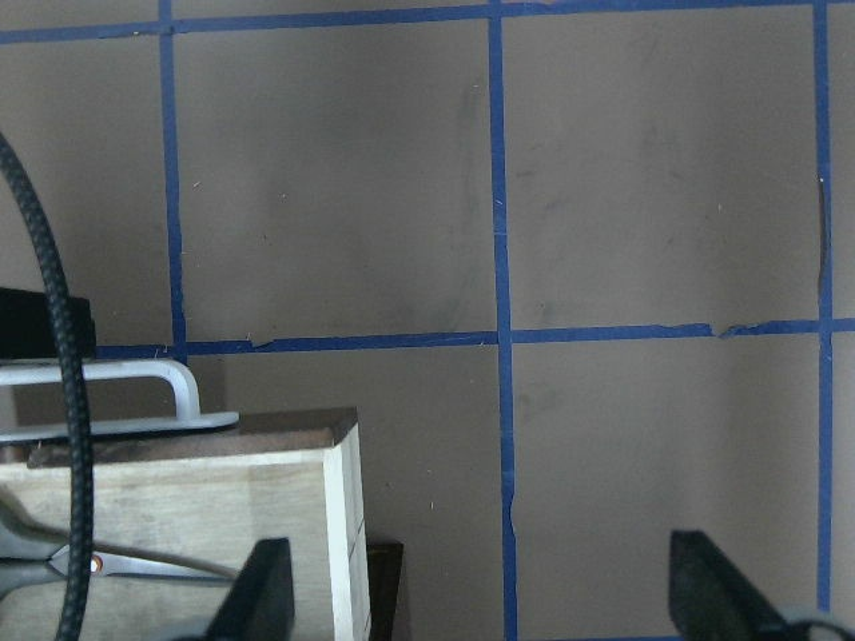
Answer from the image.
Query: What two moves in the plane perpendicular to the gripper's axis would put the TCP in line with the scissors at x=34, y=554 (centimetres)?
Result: It's 23.4 centimetres left and 9.0 centimetres down.
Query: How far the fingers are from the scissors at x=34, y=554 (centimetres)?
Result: Estimated at 30.4 centimetres.
